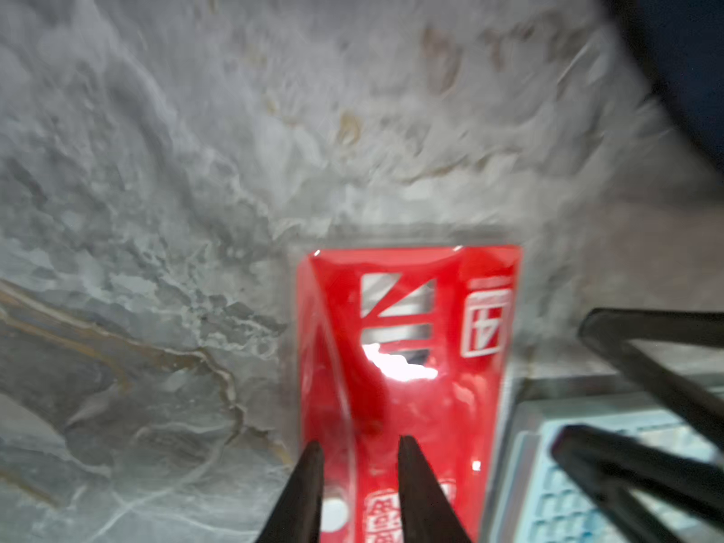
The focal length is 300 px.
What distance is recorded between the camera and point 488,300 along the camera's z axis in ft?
0.344

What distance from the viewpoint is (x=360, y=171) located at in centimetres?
9.2

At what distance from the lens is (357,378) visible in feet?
0.318

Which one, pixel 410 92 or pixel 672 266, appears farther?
pixel 672 266

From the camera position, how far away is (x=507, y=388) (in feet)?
0.418

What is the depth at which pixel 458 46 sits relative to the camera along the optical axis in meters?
0.092

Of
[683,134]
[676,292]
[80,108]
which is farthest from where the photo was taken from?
[676,292]

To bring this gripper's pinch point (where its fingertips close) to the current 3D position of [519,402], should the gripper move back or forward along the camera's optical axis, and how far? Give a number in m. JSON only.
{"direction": "forward", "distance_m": 0.038}

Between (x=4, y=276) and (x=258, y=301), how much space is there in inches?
2.34

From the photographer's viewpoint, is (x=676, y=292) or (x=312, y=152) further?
(x=676, y=292)

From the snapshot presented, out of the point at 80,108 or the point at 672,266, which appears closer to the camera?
the point at 80,108

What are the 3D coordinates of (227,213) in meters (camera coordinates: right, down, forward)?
(-0.037, -0.015, 0.084)

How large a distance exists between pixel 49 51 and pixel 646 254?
0.679 ft

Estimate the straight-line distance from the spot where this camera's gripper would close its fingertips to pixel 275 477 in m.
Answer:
0.036

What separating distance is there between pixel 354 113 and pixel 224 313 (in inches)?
2.61

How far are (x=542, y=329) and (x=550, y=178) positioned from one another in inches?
2.23

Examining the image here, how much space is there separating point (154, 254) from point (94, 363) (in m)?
0.034

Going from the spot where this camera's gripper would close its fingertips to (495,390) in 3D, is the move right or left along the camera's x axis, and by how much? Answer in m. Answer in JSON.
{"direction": "right", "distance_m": 0.052}

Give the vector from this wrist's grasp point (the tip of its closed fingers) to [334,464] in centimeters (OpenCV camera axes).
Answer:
(-0.8, 0.8, 0.9)

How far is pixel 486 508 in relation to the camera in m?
0.139

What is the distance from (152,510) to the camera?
97 mm

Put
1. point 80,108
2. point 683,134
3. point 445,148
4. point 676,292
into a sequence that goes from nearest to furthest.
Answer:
1. point 80,108
2. point 445,148
3. point 683,134
4. point 676,292

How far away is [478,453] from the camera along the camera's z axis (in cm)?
12.0

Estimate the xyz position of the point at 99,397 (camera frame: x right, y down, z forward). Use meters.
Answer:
(-0.075, 0.034, 0.085)

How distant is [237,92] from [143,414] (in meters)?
0.090

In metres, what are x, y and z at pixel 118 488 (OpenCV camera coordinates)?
(-0.076, 0.063, 0.092)

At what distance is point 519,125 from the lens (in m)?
0.103
